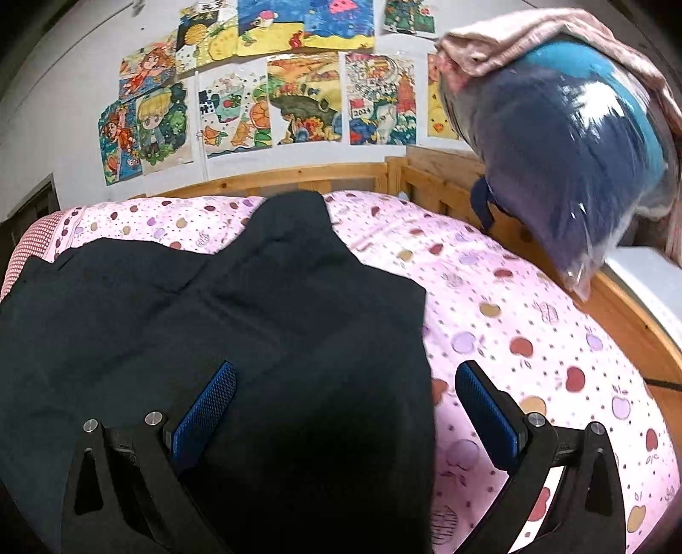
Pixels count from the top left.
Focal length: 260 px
The surface at [389, 169] is how far from the camera? (in cm) 85.2 cm.
Give a pixel on a wooden headboard rail, and its distance along the optical axis in cm. If it isn't there, say "None". [298, 179], 85.8 cm
In three-dimensional space, how far apart are the surface at [374, 131] and the surface at [173, 179]? (in cm) 80.7 cm.
Estimate, in the real 3D scene, the distance from the surface at [457, 425] to the pink apple-print sheet located at [503, 323]. (in cm)
If it isn't there, say "None". 8.9 cm.
Point to a bed. If it isn't there, say "None". [532, 298]
